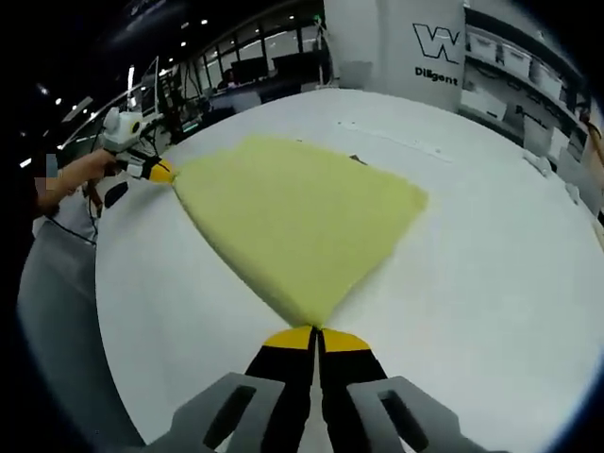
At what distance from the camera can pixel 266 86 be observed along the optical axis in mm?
1658

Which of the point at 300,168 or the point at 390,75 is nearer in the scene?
the point at 300,168

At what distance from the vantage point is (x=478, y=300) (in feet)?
0.415

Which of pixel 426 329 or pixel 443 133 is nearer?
pixel 426 329

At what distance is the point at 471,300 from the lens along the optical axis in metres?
0.128

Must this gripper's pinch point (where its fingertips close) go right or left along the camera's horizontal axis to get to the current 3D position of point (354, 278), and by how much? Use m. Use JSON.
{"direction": "right", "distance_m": 0.022}

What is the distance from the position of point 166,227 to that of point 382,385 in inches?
11.59

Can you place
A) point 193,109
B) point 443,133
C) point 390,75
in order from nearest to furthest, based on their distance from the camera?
point 443,133 < point 390,75 < point 193,109

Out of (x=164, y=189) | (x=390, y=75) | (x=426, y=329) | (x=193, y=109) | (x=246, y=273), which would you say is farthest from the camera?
(x=193, y=109)

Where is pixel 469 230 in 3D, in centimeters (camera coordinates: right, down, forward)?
(17.9, -0.7, 17.7)

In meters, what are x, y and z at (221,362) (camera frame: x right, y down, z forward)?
(-0.069, 0.096, 0.117)

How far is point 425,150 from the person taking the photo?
12.03 inches

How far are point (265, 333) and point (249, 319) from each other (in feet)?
0.059

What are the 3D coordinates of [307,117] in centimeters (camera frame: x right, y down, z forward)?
(-1.5, -31.8, 46.5)

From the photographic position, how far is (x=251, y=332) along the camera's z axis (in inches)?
5.29

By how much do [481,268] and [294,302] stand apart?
185 millimetres

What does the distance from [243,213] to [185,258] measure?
0.280 ft

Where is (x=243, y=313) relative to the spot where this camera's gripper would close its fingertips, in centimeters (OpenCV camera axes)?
(-6.7, 0.6, 1.7)

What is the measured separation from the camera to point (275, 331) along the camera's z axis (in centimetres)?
13.4

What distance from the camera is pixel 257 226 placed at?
203mm

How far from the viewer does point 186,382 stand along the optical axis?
10.3cm

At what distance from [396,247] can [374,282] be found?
4.4 centimetres

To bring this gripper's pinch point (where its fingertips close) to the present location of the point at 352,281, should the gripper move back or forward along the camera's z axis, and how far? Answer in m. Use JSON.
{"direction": "forward", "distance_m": 0.026}

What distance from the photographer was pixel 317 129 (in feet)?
1.279

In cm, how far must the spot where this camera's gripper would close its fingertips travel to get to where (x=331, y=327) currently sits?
1.3

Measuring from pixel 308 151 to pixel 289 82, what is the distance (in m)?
2.200

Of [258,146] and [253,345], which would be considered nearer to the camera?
[253,345]
